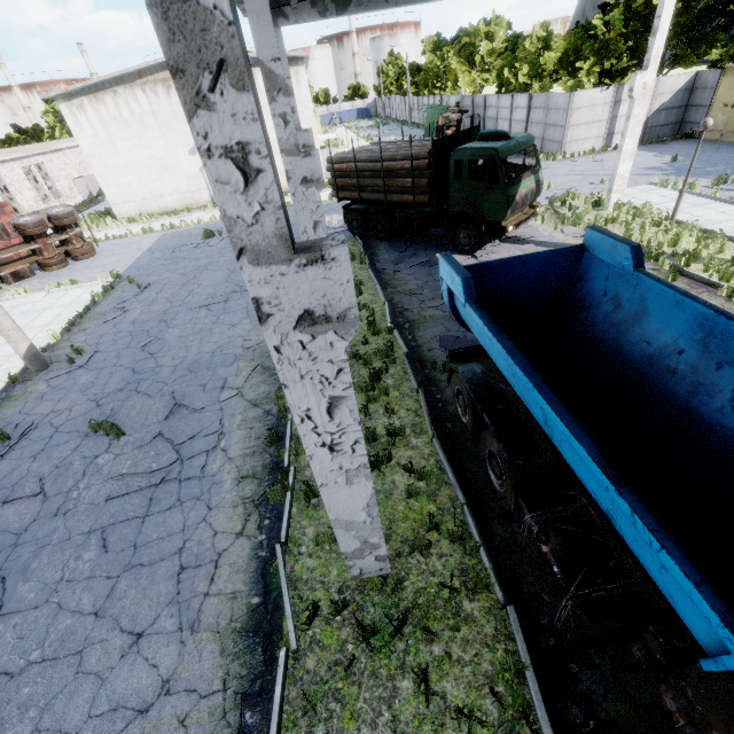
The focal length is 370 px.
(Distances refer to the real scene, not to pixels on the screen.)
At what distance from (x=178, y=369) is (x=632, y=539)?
10.9 meters

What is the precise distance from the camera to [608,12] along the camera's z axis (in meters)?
22.9

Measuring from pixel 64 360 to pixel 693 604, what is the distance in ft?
49.3

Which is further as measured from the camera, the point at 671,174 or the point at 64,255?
the point at 64,255

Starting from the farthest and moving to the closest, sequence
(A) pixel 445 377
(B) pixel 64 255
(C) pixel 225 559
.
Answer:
(B) pixel 64 255, (A) pixel 445 377, (C) pixel 225 559

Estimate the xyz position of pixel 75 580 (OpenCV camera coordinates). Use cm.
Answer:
(-477, 350, 600)

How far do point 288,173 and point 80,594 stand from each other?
828 cm

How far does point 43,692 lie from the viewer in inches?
191

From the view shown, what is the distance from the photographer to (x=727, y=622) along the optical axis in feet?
7.06

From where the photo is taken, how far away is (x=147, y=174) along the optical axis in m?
27.0

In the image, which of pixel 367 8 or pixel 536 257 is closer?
pixel 536 257

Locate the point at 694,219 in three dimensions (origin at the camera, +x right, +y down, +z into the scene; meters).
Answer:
(12.73, -5.73, 14.27)

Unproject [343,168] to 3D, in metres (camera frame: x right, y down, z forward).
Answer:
(-1.02, -8.65, 15.95)

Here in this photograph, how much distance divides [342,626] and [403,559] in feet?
4.03

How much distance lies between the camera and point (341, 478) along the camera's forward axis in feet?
13.2

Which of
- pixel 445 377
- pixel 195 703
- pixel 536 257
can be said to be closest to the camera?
pixel 195 703

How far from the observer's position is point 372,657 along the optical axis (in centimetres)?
467

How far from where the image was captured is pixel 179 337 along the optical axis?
40.1ft

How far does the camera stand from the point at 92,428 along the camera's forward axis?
8742mm

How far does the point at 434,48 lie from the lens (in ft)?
179

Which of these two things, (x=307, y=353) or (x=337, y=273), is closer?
(x=337, y=273)

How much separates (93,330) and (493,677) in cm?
1561

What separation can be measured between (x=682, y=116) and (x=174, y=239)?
35220 mm
